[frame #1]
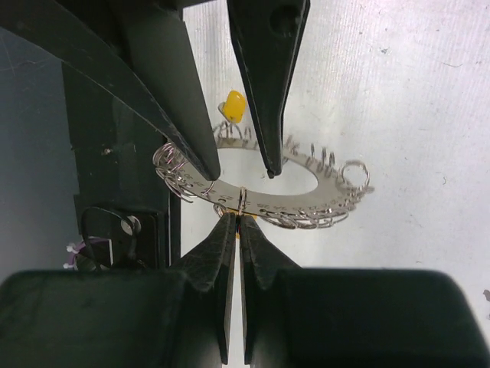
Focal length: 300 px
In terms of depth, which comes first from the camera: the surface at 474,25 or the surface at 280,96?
surface at 280,96

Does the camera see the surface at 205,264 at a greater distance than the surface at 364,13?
no

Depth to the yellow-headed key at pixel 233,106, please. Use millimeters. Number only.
356

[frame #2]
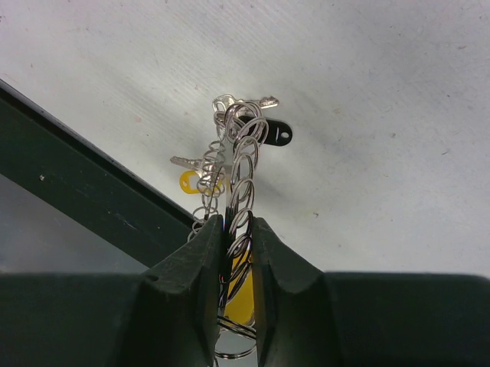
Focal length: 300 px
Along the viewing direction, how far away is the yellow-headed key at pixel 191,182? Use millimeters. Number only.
302

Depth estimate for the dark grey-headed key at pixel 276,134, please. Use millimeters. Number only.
240

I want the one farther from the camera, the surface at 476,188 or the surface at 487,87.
surface at 476,188

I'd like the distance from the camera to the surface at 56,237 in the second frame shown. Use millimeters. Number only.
467

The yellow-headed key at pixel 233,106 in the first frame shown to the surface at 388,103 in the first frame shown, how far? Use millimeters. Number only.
172

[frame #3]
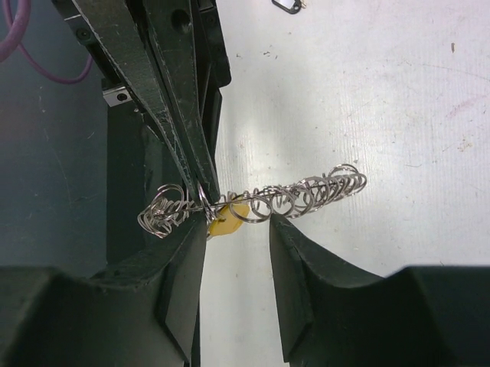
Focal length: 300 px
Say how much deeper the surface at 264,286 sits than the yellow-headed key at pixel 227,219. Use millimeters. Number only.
241

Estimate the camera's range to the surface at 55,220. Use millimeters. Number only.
507

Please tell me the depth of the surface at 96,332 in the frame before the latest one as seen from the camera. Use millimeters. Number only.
29

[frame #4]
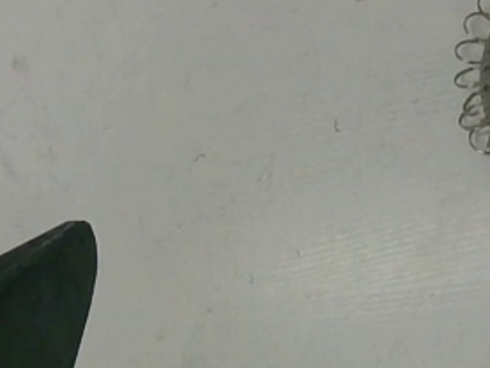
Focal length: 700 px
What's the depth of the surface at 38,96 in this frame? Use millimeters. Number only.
604

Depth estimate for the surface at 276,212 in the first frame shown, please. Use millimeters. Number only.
160

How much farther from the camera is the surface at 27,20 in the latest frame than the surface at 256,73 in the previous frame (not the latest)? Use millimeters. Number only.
192

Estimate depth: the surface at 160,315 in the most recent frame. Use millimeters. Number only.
504

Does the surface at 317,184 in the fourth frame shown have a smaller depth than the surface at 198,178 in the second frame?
no

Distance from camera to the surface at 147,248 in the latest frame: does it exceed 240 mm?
yes

